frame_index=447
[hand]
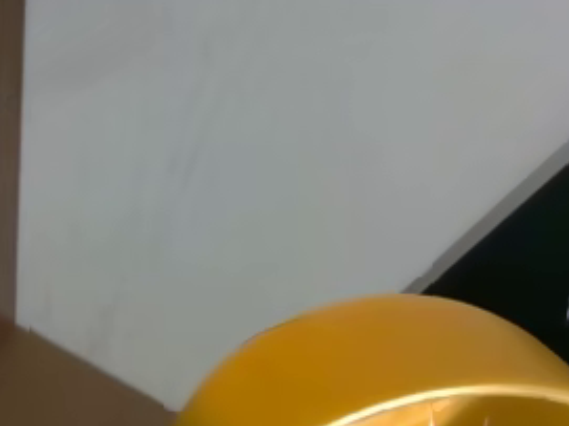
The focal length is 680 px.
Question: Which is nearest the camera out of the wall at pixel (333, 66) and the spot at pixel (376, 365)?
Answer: The spot at pixel (376, 365)

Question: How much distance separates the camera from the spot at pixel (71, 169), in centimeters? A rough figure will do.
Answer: 62 cm

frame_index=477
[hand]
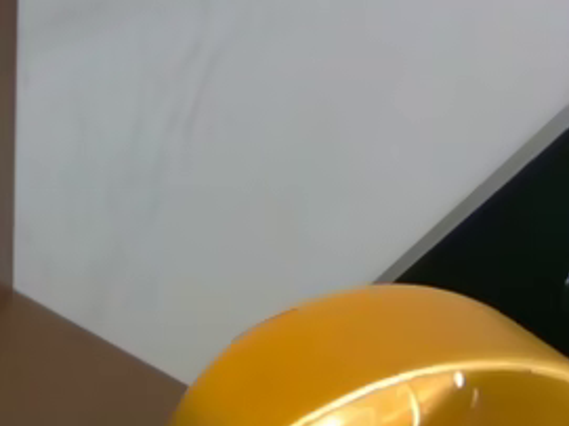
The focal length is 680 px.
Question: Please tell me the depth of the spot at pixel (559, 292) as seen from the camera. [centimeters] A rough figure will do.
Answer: 59 cm

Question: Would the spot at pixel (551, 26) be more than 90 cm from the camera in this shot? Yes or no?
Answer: No

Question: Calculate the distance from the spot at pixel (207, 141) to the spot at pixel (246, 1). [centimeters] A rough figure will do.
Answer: 14 cm

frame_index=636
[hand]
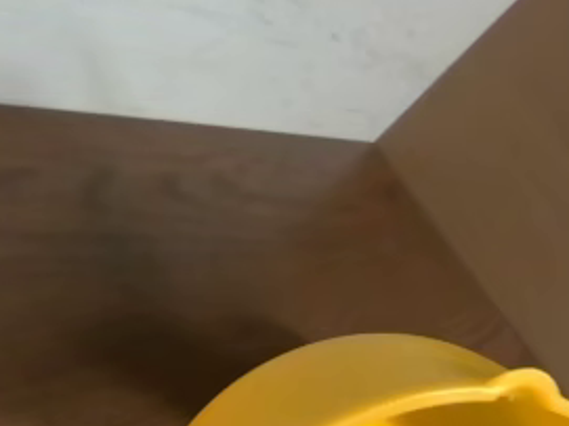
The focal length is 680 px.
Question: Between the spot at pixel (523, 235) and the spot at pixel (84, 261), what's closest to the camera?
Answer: The spot at pixel (84, 261)

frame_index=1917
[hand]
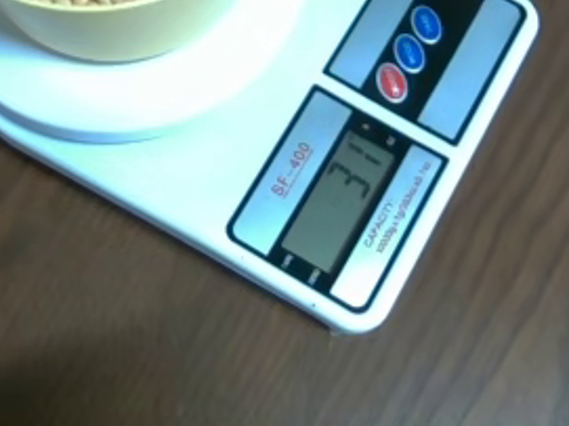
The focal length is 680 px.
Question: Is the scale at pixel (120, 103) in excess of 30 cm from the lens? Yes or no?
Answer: No

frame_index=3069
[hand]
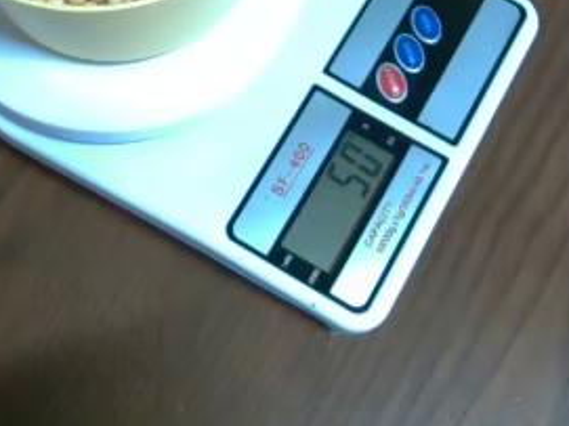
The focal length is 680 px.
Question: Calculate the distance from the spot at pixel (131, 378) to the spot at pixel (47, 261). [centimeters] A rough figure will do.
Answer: 6 cm

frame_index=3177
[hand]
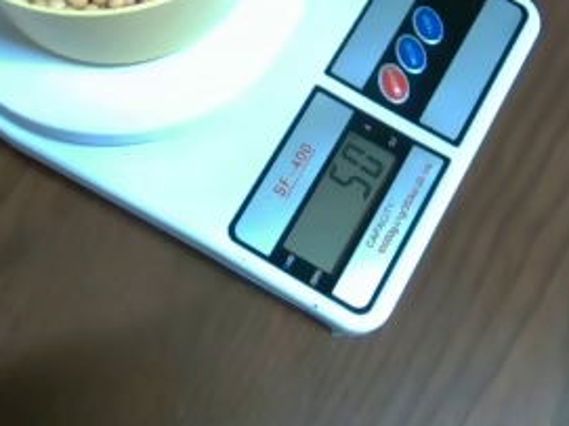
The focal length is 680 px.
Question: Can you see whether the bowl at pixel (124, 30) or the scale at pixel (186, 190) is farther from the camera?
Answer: The scale

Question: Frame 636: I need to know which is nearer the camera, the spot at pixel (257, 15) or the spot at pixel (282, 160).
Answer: The spot at pixel (257, 15)

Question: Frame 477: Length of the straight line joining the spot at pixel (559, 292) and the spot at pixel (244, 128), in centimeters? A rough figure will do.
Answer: 29 cm

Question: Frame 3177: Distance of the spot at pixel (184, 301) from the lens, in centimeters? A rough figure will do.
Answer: 25 cm

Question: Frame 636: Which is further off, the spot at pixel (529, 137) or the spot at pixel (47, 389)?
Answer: The spot at pixel (529, 137)

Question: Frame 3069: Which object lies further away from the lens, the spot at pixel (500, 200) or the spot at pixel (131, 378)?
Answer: The spot at pixel (500, 200)

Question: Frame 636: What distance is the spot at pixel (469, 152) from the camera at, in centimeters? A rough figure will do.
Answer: 90 cm

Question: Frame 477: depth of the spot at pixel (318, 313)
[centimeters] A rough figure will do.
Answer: 10 cm

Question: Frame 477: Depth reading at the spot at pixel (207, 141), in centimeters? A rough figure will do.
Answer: 55 cm

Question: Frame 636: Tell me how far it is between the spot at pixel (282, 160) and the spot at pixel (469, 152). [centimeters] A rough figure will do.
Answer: 27 cm

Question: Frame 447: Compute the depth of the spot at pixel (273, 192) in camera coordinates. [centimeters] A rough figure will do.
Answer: 54 cm

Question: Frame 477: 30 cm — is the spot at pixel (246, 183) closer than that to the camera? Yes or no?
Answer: No

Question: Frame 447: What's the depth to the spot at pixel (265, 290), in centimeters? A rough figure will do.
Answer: 65 cm

